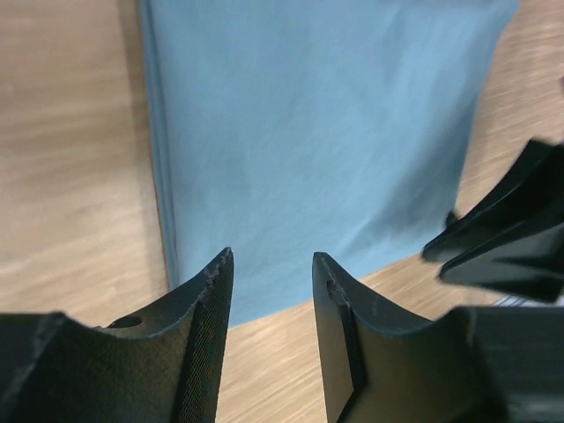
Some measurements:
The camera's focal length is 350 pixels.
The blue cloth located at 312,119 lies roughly 4 inches from the fingertips.
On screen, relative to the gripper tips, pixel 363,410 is lower.
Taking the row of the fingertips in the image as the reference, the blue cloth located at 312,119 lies above it.
